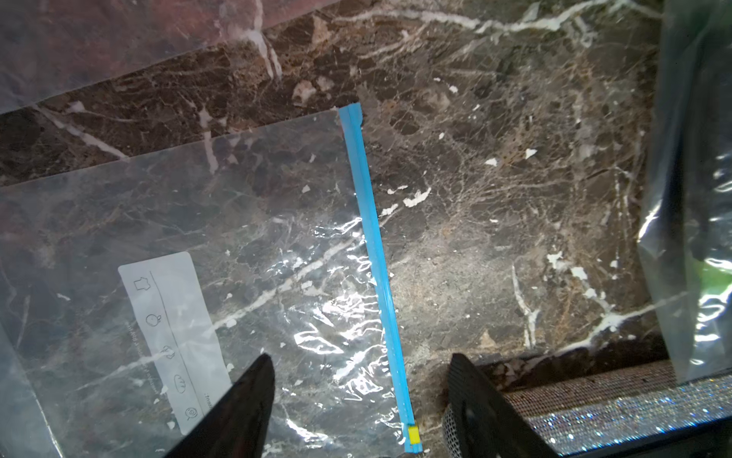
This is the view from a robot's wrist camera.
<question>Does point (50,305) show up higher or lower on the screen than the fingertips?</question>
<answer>Point (50,305) is higher in the shot.</answer>
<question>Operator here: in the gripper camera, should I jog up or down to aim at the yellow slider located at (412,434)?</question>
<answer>Go down.</answer>
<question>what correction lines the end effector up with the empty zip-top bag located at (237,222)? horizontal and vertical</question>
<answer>I'd say 86 mm left and 6 mm up.</answer>
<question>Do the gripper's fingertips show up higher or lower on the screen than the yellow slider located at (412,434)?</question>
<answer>The gripper's fingertips are higher in the picture.</answer>
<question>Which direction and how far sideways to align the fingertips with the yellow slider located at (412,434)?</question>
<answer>About 46 mm right.</answer>
